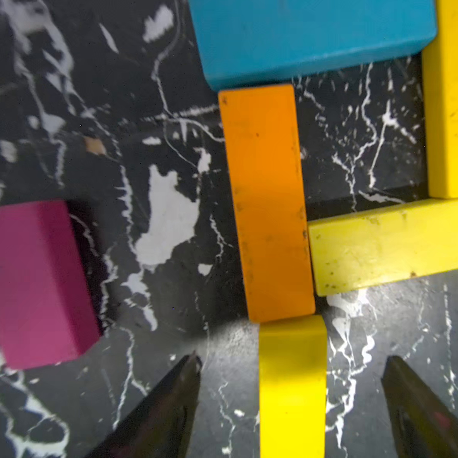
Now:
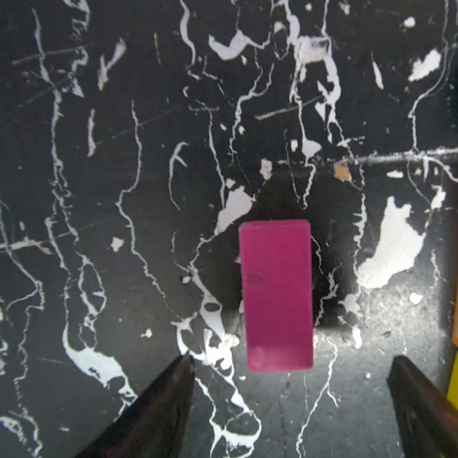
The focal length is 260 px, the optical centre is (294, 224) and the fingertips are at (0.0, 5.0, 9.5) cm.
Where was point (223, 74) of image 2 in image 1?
out of view
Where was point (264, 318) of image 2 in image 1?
[9, 309]
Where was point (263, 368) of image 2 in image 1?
[25, 363]
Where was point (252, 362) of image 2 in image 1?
[9, 358]
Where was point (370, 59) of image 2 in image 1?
[96, 22]
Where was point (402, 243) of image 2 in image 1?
[176, 213]
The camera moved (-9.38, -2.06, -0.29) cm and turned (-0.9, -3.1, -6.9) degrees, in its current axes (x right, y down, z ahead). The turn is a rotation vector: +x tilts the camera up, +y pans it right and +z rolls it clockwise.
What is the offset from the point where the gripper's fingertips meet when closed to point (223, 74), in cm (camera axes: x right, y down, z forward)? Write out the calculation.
Match in image 1: out of view, so can't triangulate
Depth ≈ 10.7 cm
Right of the camera ≈ -2.9 cm
Down from the camera ≈ -5.8 cm
From the fingertips = (right, down, depth) - fingertips = (-2.9, -5.8, 10.7) - (0.0, 5.0, 9.5) = (-2.9, -10.8, 1.2) cm
Would closing now pinch that exact spot? no
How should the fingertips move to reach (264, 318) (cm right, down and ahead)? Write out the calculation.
Match in image 1: (9, 309)
Lens distortion: small
With the camera's turn undone = (9, 309) rotated by (0.9, 3.1, 6.9) degrees = (32, 268)
Disparity in x = 32 - 264 = -232 px
Pixels from centre = 32 - 294 = -262 px
Depth = (focal length × move right - pixels from centre × move ahead) / disparity = (260 × (-9.38) - (-262) × (-0.29)) / (-232) = (-2438.8 - 75.98) / (-232) = -2514.78 / (-232) = 10.8 cm
Right of the camera ≈ -1.3 cm
Down from the camera ≈ 3.7 cm
From the fingertips = (right, down, depth) - fingertips = (-1.3, 3.7, 10.8) - (0.0, 5.0, 9.5) = (-1.3, -1.3, 1.3) cm
Would closing now pinch that exact spot? no
